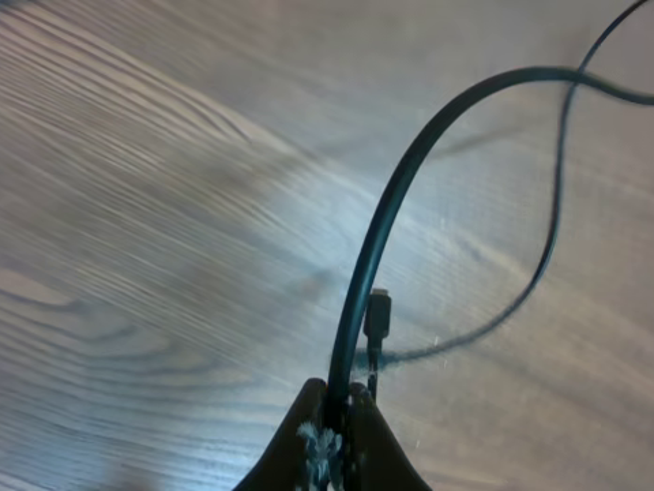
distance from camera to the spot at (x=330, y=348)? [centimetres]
Approximately 32.2 centimetres.
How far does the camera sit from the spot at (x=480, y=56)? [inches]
Approximately 13.2 inches.
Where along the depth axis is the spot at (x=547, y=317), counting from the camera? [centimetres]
Approximately 34.7 centimetres.
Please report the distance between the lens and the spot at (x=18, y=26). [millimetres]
Approximately 289 millimetres.
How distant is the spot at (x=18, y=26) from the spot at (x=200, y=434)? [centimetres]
Approximately 29.5 centimetres.
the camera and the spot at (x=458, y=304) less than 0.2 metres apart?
No.
